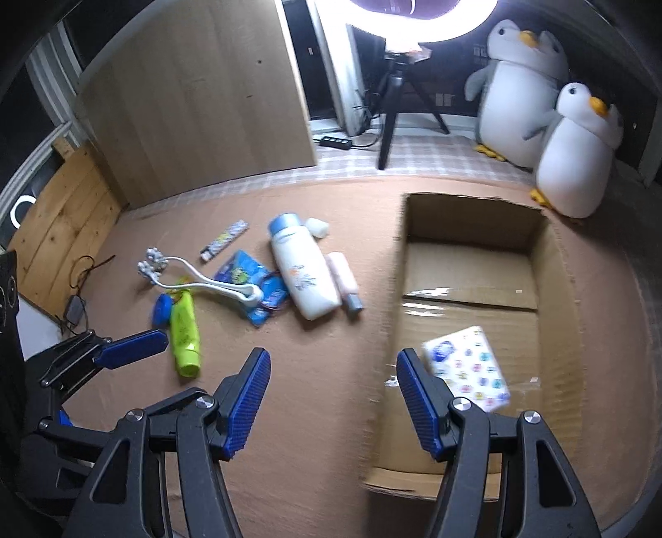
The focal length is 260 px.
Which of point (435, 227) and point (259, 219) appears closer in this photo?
point (435, 227)

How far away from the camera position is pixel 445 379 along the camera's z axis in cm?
16.8

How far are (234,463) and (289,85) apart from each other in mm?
493

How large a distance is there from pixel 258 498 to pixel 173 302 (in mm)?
267

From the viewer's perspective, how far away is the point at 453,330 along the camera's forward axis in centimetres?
21.6

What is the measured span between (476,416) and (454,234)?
23.1 centimetres

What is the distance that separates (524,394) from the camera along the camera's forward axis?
16.6 centimetres

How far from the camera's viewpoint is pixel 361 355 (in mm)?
231

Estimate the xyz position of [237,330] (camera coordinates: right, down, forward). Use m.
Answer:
(-0.106, 0.052, 0.272)

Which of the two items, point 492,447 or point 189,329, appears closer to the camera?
point 492,447

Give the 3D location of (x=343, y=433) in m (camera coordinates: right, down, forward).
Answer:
(0.010, 0.131, 0.196)

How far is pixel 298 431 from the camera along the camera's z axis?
20.4 cm

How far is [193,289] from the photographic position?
0.321m

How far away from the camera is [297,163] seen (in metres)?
0.410

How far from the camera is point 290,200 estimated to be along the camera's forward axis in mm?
366

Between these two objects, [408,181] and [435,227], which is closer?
[435,227]

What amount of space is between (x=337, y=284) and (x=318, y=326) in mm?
46

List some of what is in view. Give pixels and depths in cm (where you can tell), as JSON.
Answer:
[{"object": "power strip", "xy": [335, 142], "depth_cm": 42.4}, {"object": "open cardboard box", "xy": [555, 289]}, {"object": "tripod", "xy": [393, 111], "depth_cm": 31.6}, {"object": "patterned tissue pack", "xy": [467, 368], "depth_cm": 16.8}, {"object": "wooden board", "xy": [198, 103], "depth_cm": 32.4}, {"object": "small printed strip", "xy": [225, 240], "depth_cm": 34.3}]
